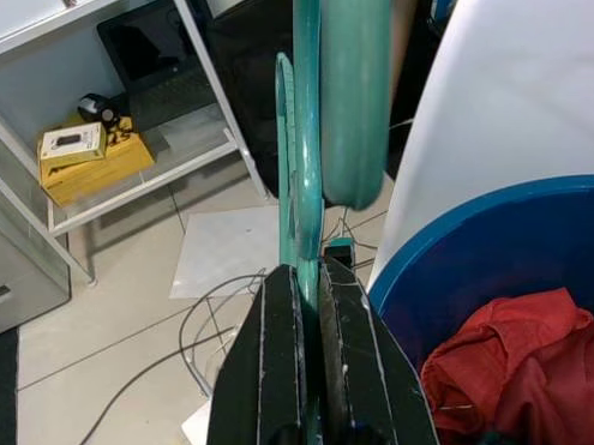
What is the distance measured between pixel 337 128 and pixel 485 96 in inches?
15.46

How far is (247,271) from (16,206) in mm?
531

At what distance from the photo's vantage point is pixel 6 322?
117.0 cm

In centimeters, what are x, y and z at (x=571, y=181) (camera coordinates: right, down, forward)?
(18.7, -2.8, 33.4)

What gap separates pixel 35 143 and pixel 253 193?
589 millimetres

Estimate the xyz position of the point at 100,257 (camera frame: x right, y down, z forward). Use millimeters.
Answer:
(-521, 91, 1279)

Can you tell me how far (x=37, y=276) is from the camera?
1126mm

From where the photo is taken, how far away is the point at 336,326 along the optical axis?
0.260 ft

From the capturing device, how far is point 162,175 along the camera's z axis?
3.758ft

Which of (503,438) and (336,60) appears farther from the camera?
(503,438)

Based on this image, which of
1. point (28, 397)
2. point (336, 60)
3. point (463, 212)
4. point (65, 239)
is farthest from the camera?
point (65, 239)

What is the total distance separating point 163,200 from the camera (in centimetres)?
134.9

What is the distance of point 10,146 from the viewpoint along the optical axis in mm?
1192

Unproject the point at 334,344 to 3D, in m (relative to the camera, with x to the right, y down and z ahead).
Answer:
(0.006, 0.019, 0.078)

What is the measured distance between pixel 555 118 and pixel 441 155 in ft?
0.313

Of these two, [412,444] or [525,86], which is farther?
[525,86]

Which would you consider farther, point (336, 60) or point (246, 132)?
point (246, 132)

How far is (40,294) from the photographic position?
3.807ft

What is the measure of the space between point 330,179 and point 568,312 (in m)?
0.387

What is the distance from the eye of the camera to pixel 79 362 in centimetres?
109.5

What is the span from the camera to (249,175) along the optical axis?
132.7cm

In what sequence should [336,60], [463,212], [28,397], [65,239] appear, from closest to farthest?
[336,60] < [463,212] < [28,397] < [65,239]

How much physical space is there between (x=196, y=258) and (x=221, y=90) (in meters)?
0.411
